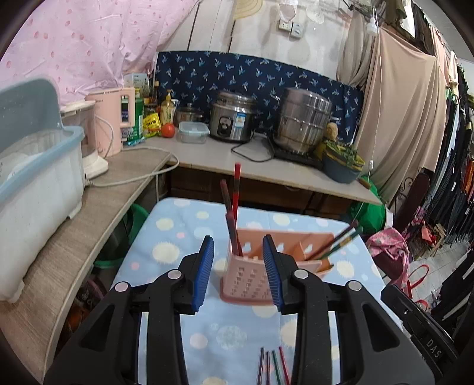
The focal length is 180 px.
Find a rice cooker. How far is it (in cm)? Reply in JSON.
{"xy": [234, 120], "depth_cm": 86.0}
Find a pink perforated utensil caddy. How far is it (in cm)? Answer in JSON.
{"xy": [252, 278], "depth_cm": 24.9}
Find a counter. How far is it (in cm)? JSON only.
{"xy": [267, 169], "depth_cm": 75.3}
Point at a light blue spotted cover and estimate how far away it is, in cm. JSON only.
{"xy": [166, 237], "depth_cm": 40.1}
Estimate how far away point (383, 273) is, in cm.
79.2
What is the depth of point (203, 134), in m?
0.819
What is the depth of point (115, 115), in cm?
49.2
